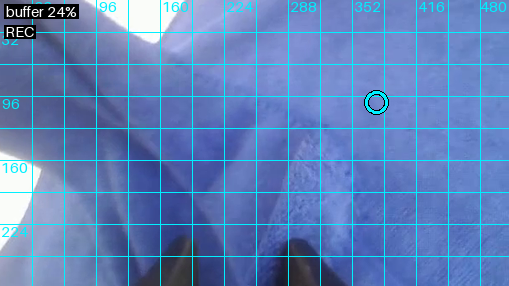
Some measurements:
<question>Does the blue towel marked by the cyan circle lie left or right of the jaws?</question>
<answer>right</answer>
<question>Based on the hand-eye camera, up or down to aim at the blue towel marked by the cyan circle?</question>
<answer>up</answer>
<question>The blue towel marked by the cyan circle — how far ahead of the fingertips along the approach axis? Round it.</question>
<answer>4 centimeters</answer>
